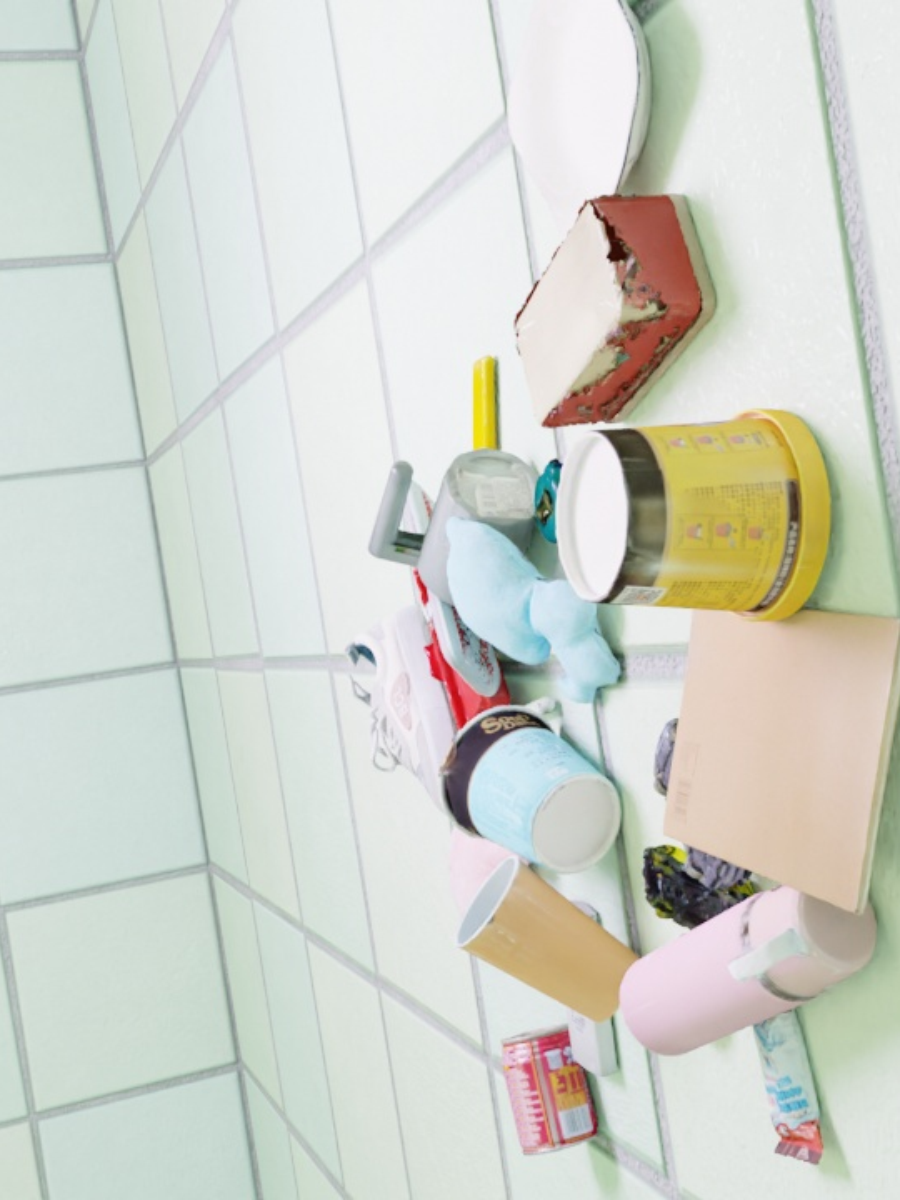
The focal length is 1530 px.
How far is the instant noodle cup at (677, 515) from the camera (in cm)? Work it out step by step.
Opposite edges: (556, 515), (831, 515)
Physical size ≈ 15.0 cm
Apparent size = 831 − 556 = 275 px
Depth = focal length × physical size ÷ apparent size = 1530 × 15.0 ÷ 275 = 83.5 cm
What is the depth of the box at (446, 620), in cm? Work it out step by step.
Opposite edges: (410, 487), (484, 710)
Physical size ≈ 20.0 cm
Apparent size = √((484 − 410)² + (710 − 487)²) = 235 px
Depth = focal length × physical size ÷ apparent size = 1530 × 20.0 ÷ 235 = 130.2 cm
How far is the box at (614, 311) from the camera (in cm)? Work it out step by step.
Opposite edges: (682, 197), (544, 426)
Physical size ≈ 16.8 cm
Apparent size = √((682 − 544)² + (426 − 197)²) = 267 px
Depth = focal length × physical size ÷ apparent size = 1530 × 16.8 ÷ 267 = 96.3 cm
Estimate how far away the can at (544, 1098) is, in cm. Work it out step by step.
Opposite edges: (536, 1033), (562, 1148)
Physical size ≈ 9.8 cm
Apparent size = √((562 − 536)² + (1148 − 1033)²) = 118 px
Depth = focal length × physical size ÷ apparent size = 1530 × 9.8 ÷ 118 = 127.1 cm
